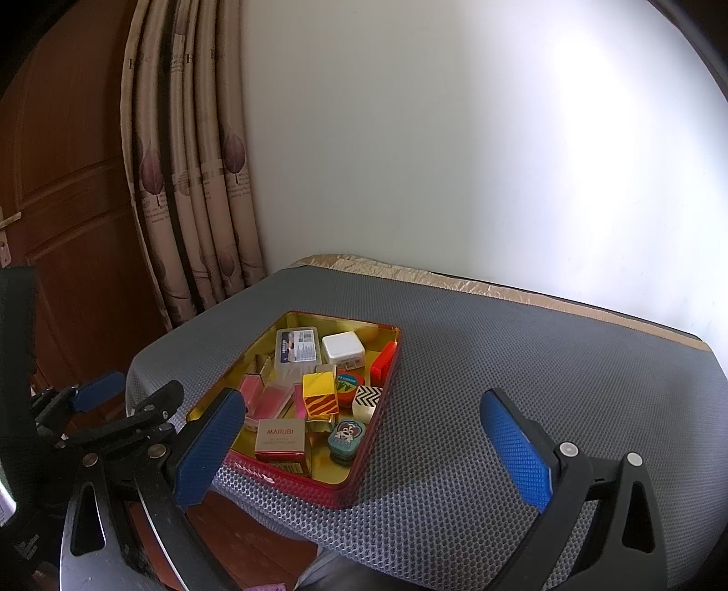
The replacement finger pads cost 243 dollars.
[request] What distance is point (538, 324) from the camera at? Answer in cm. Use a full sentence.
[reply] The scene depth at point (538, 324) is 46cm.
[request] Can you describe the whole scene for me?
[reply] A red-rimmed tray with a gold-coloured inside sits on a surface covered in grey textured cloth, filled with small boxes and containers. Two black gripper fingers with blue pads reach in from the lower part of the view. Behind are a pale wall, a patterned curtain and a brown panelled door.
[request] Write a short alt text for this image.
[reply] A gripper near a tray of small colourful containers on a grey cloth-covered surface.
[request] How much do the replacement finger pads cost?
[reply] 243 dollars
[request] The MARUBI box at (280, 436) to the red tin at (327, 488), how far? Answer in cm. Use a full sentence.
[reply] The direct distance between the MARUBI box at (280, 436) and the red tin at (327, 488) works out to 7cm.
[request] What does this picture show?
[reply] It shows a robot-style gripper's view of a tray full of small boxes and tins in a room with a curtain and a door.
[request] What distance separates point (590, 426) from the camera? Answer in cm. Use a full sentence.
[reply] The estimated depth of point (590, 426) from the camera is 26cm.
